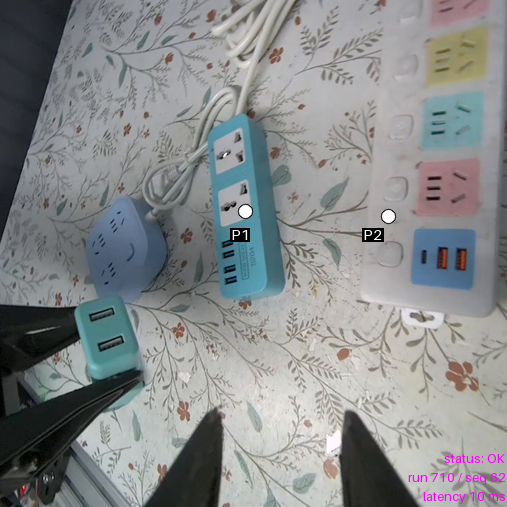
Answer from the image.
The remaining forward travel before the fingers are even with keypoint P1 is 192 millimetres.
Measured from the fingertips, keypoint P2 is 153 millimetres away.
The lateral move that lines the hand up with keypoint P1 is 28 millimetres to the left.
